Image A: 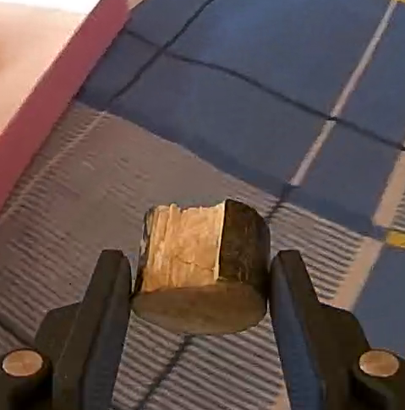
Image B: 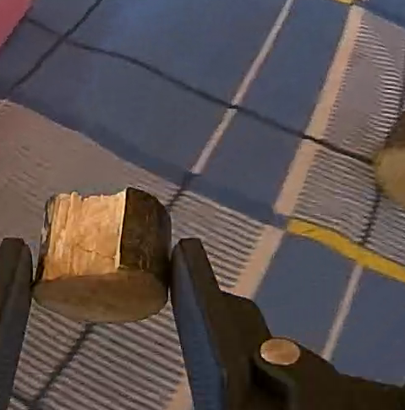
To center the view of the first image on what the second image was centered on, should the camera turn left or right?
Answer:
right
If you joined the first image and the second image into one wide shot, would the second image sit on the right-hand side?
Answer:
yes
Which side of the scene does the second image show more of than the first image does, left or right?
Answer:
right
